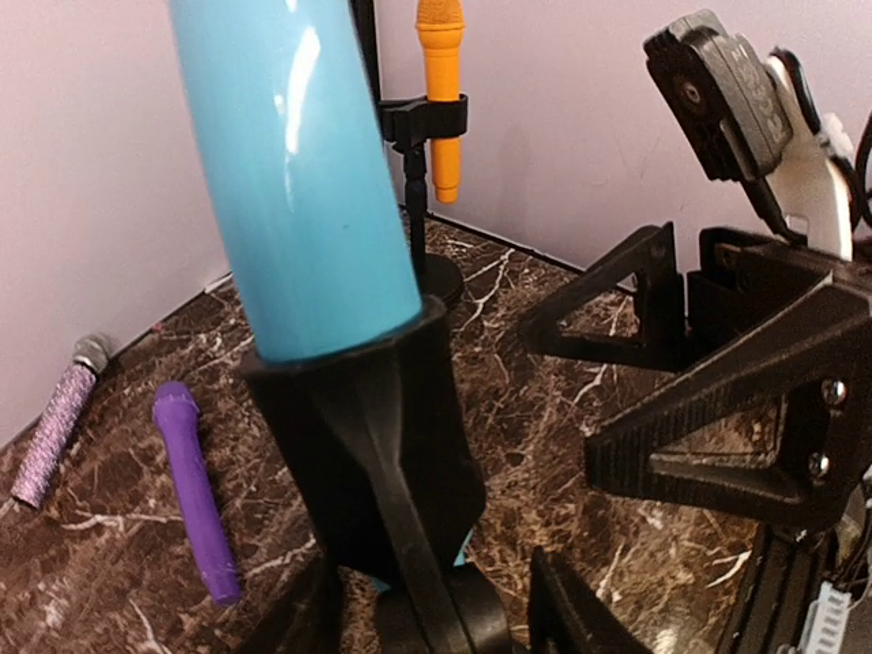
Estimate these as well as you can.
Distance of the clip at (368,436) from the gripper fingertips? Report lengths in mm. -> 44 millimeters
How far is the blue microphone at (293,177) beyond where the jaws currently end, along the gripper axis? Report lengths in mm. -> 11 millimeters
For alignment with the blue microphone at (293,177), what lateral step should the arm take? Report lengths in mm. -> left 24 millimeters
